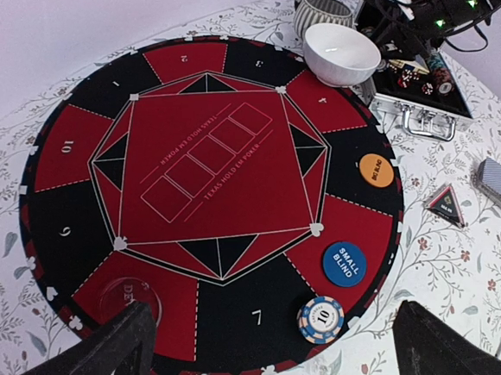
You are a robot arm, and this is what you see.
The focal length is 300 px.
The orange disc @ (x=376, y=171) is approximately 50 mm in width.
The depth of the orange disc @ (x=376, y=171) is 360 mm.
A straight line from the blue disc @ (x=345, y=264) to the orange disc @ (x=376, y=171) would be 132 mm long.
